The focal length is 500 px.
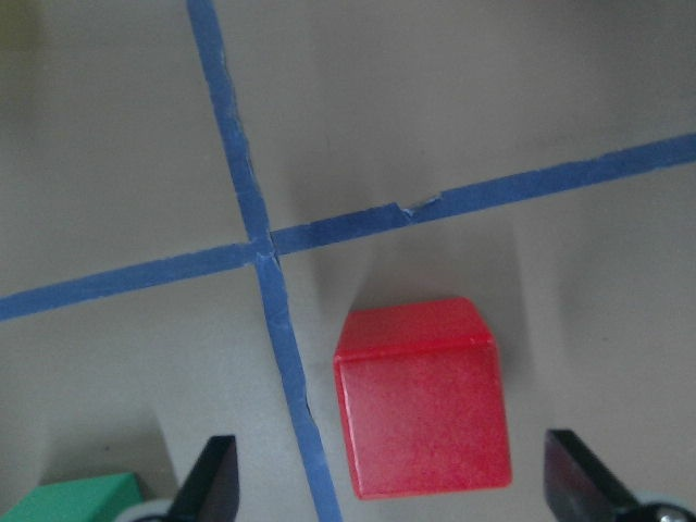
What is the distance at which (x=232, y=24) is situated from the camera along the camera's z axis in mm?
183

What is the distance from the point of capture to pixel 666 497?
7.92 inches

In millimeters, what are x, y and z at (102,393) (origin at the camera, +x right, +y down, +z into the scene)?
(-106, 57, 211)

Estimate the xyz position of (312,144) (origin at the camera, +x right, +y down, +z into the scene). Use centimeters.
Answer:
(-1.6, -4.2, 18.8)

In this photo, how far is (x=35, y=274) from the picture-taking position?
205 millimetres

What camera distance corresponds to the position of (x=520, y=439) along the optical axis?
0.662 feet

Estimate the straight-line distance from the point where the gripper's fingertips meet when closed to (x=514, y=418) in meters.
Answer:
0.067

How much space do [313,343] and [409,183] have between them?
0.073 metres

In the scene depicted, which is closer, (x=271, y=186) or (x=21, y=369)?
(x=271, y=186)

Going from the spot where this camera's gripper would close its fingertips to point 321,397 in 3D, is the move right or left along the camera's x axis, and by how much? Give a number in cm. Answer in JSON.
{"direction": "left", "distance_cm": 2.4}

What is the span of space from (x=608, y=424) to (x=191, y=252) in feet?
0.583

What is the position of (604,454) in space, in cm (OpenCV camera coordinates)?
(10.0, 7.9, 20.0)

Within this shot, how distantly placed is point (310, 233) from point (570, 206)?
9.7 cm

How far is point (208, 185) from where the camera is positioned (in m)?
0.193

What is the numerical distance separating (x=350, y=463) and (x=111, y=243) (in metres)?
0.126

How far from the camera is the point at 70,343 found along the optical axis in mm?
209

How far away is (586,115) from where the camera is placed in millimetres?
179

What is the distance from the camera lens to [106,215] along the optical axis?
0.651 ft

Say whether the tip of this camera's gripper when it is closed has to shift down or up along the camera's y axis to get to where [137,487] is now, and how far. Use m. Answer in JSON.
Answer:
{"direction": "down", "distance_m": 0.039}

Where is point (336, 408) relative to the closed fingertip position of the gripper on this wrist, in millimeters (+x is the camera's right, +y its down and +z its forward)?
(-18, 2, 46)

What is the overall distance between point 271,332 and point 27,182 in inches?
4.46

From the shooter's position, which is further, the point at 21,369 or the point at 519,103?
the point at 21,369

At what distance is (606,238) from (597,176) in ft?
0.076

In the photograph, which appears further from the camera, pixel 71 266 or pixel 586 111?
pixel 71 266

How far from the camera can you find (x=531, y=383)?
197mm
